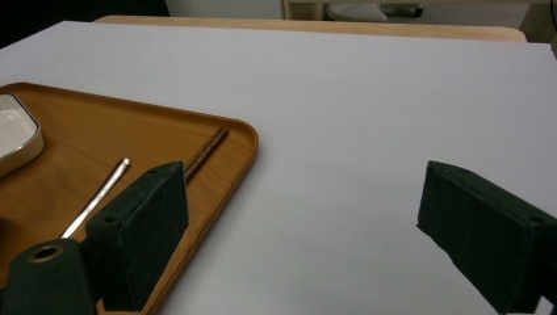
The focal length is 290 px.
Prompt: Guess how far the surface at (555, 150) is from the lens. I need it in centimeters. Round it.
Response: Approximately 20 centimeters.

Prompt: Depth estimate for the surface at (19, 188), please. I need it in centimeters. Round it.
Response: Approximately 23 centimeters.

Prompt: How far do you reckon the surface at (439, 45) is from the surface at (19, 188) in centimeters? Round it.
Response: Approximately 44 centimeters.

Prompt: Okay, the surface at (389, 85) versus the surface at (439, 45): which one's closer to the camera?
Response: The surface at (389, 85).

